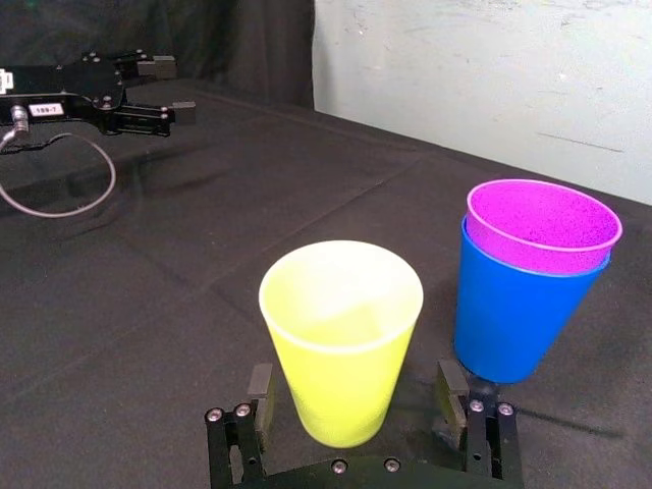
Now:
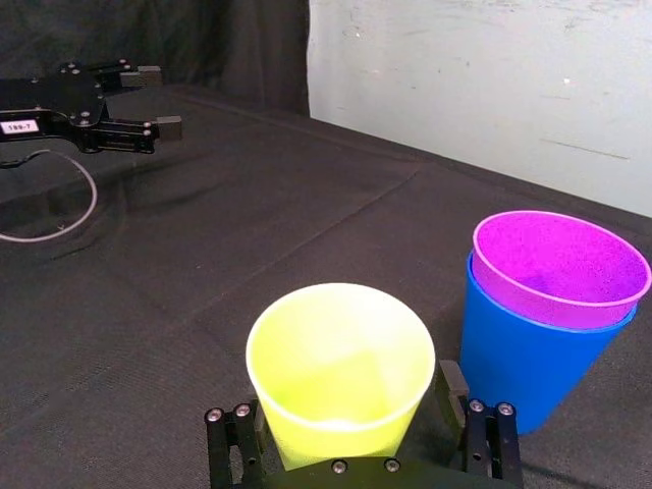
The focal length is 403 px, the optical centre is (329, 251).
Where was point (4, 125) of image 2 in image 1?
[32, 108]
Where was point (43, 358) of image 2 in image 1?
[73, 319]
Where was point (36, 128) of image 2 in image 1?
[61, 111]
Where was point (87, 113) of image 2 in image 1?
[108, 97]
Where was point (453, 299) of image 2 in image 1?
[451, 271]
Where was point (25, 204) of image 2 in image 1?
[46, 187]
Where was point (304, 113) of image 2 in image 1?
[308, 107]
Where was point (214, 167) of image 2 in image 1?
[224, 155]
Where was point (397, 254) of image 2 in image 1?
[399, 232]
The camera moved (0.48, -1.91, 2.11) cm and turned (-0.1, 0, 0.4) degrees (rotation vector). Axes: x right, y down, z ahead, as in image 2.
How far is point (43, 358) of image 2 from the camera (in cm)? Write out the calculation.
Same point in image 1: (73, 319)
Lens distortion: small
Without the rotation = (73, 319) rotated by (0.1, 0, -0.4) degrees = (74, 320)
Parallax in y = 320 - 358 = -38 px
Pixels from centre = 320 - 251 = 69 px
Depth = (focal length × move down - pixels from centre × move ahead) / parallax = (403 × (-1.91) - 69 × 2.11) / (-38) = (-769.73 - 145.59) / (-38) = -915.32 / (-38) = 24.1 cm
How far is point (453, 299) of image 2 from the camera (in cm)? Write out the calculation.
Same point in image 1: (451, 271)
Lens distortion: small
Without the rotation = (451, 271) rotated by (0.1, 0, -0.4) degrees = (451, 269)
Parallax in y = 269 - 299 = -30 px
Pixels from centre = 269 - 251 = 18 px
Depth = (focal length × move down - pixels from centre × move ahead) / parallax = (403 × (-1.91) - 18 × 2.11) / (-30) = (-769.73 - 37.98) / (-30) = -807.71 / (-30) = 26.9 cm
